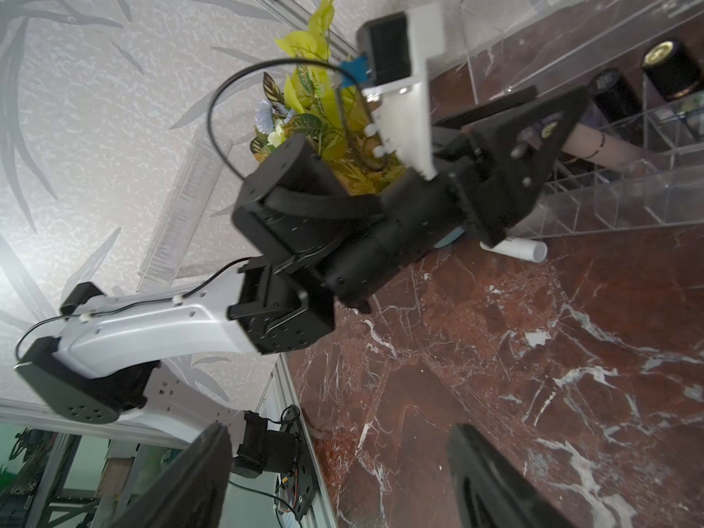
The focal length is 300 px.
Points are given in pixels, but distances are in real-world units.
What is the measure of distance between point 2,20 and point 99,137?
221 mm

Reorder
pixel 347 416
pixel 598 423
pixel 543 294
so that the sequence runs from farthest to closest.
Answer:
pixel 347 416 > pixel 543 294 > pixel 598 423

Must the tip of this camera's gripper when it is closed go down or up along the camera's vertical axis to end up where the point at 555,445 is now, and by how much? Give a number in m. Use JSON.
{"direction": "down", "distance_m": 0.080}

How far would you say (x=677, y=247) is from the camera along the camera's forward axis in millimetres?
222

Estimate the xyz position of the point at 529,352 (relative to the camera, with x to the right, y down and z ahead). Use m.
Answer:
(0.161, 0.075, 0.279)

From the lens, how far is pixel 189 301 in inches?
10.07

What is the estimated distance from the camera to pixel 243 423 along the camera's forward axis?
507mm

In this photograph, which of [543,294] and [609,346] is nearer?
[609,346]

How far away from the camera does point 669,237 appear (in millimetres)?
228

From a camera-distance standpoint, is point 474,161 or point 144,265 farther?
point 144,265

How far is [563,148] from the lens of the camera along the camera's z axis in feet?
0.737

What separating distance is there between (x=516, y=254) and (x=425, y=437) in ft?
0.693

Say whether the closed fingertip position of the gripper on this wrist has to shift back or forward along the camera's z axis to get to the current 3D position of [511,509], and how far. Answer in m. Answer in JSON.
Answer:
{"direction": "back", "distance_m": 0.030}

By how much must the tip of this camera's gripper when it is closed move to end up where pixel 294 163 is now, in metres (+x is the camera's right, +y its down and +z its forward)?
(-0.030, -0.107, 0.080)

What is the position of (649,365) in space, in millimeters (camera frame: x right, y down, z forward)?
(201, 65, 213)

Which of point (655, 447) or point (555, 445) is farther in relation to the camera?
point (555, 445)

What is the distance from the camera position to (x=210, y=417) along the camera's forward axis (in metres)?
0.430

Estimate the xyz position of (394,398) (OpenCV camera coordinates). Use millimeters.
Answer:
(56, 169, 403)

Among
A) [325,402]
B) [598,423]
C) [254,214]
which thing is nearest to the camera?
[254,214]

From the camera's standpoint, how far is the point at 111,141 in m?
0.614

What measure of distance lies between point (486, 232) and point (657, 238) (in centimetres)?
14.2

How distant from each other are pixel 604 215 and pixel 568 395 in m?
0.144

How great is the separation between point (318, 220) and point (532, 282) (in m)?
0.228

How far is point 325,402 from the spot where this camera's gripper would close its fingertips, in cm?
49.2

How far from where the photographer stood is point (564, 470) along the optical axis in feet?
0.752

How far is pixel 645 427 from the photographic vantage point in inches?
8.02

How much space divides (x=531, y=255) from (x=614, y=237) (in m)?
0.059
